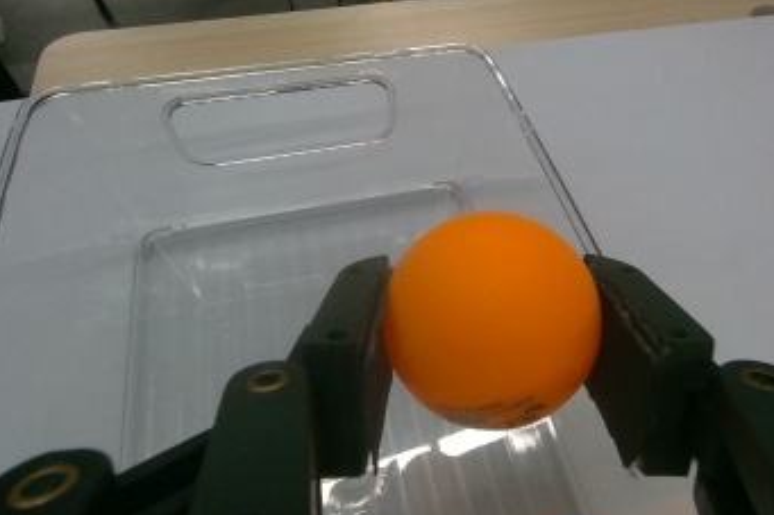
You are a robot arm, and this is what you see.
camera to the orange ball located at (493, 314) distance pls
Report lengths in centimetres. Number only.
6.7

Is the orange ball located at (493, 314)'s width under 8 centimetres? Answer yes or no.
yes

